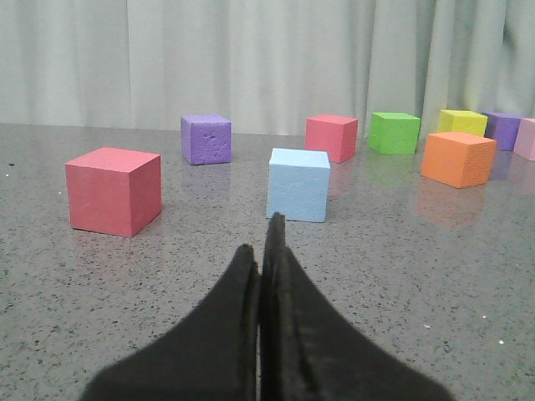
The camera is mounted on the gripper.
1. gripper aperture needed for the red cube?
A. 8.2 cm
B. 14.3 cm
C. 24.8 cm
A
